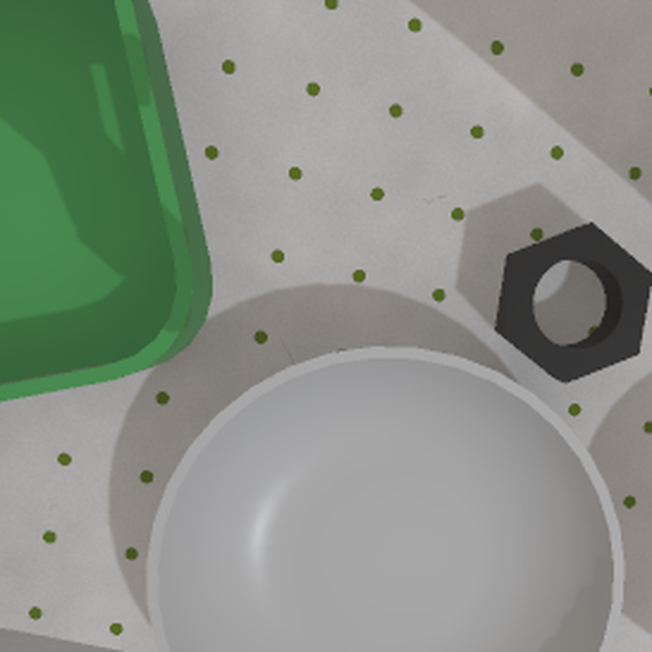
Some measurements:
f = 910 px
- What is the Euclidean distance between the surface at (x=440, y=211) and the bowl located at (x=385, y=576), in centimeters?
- 10.9 centimeters
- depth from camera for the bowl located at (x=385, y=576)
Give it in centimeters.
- 26.7 centimeters
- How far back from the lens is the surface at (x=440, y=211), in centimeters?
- 26.6 centimeters
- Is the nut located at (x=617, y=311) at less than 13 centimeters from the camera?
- nope
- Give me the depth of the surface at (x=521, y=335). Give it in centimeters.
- 24.5 centimeters
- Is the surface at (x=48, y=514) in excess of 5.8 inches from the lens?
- yep
